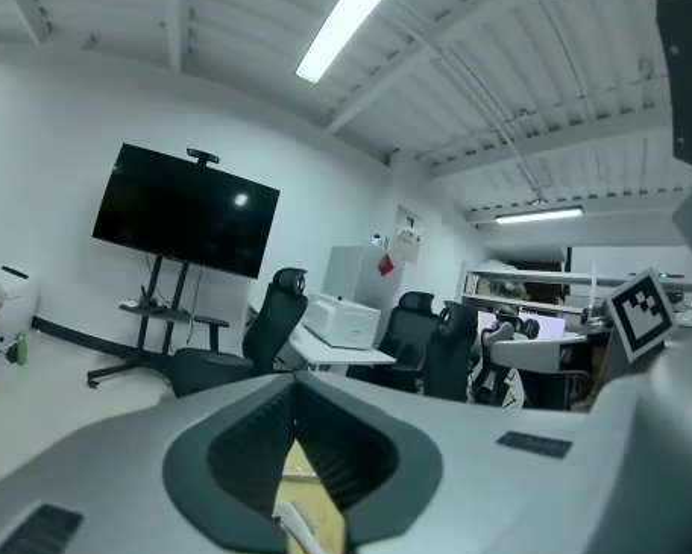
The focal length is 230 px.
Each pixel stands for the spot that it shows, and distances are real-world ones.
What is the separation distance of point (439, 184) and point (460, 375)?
3532 mm

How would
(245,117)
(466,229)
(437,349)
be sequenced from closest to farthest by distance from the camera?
(437,349)
(245,117)
(466,229)

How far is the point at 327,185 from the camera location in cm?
281.1

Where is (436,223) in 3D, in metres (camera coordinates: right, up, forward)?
(1.562, 0.882, 3.845)

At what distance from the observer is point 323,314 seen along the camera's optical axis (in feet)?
4.974

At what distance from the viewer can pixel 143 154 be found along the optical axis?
50.29 inches

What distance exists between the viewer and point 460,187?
401.4 centimetres

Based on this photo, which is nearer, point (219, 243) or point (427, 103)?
point (219, 243)

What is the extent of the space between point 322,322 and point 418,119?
2.753 m

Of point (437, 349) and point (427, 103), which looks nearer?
point (437, 349)

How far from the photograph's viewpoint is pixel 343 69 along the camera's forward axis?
191.5 centimetres

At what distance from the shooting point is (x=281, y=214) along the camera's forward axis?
248.1cm

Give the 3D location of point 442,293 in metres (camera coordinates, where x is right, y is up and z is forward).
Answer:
(1.788, -0.319, 4.238)

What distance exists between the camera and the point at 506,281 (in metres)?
4.268

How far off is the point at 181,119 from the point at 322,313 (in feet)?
8.315

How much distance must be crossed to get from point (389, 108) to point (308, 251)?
2062 mm

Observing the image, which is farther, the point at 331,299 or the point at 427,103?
the point at 427,103

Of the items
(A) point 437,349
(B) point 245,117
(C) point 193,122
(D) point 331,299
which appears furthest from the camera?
(B) point 245,117

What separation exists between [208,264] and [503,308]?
15.550ft

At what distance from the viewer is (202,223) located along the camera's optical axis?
159.0 cm

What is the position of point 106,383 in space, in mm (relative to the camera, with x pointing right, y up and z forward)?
(-1789, -904, 1108)

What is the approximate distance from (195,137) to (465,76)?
9.461ft

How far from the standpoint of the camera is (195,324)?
74.37 inches
